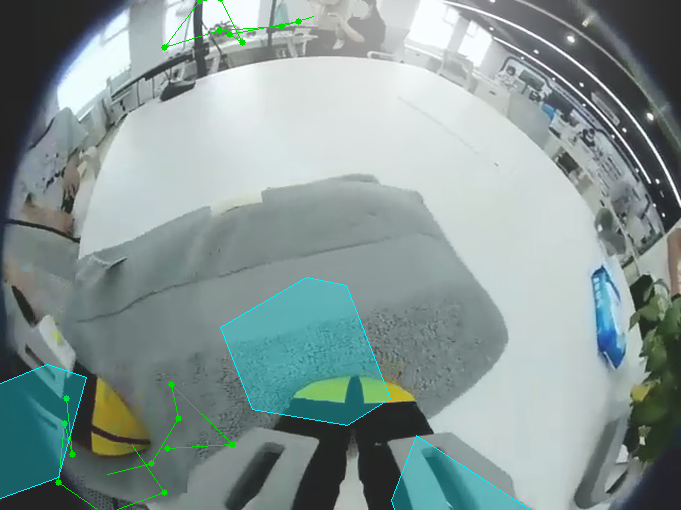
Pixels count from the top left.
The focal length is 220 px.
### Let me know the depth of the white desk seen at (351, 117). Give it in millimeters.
255

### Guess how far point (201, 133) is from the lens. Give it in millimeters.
202

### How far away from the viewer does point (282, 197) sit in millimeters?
160

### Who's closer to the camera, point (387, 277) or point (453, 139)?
point (387, 277)

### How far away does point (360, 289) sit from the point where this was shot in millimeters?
137

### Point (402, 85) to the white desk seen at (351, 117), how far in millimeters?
320

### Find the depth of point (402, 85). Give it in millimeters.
402

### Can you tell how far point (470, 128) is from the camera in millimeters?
345

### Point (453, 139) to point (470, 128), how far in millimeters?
135

